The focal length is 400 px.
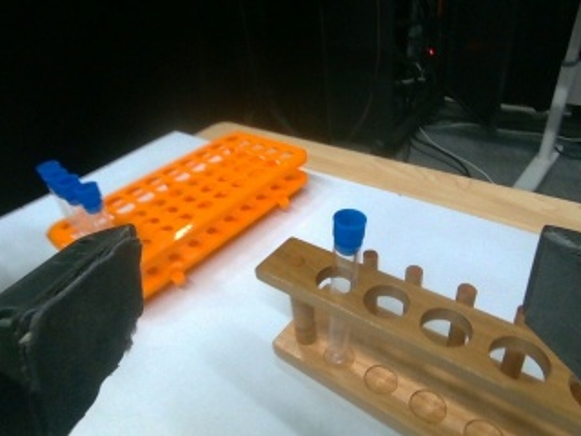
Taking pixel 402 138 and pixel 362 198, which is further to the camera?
pixel 402 138

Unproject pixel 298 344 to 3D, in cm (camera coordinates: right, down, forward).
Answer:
(0.6, 8.5, 26.6)

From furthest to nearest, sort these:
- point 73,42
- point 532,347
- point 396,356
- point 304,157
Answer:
point 73,42 → point 304,157 → point 396,356 → point 532,347

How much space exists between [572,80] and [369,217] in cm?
139.9

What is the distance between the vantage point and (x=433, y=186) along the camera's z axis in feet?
1.508

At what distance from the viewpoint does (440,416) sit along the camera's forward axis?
0.704 feet

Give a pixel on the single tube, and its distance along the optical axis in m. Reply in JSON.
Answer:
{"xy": [345, 273], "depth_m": 0.203}

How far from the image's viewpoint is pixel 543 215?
1.282ft

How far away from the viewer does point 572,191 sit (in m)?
1.370

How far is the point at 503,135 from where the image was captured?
1.795 meters

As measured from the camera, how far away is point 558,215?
38.8 centimetres

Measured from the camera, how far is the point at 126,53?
1.199 meters

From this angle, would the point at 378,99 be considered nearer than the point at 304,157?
No

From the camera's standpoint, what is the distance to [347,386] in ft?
0.778

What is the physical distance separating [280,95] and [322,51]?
267 millimetres

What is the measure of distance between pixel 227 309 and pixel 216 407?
8.3 cm

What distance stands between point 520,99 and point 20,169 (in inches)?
82.28

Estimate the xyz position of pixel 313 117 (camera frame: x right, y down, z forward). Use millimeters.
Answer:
(94, -416, 1629)
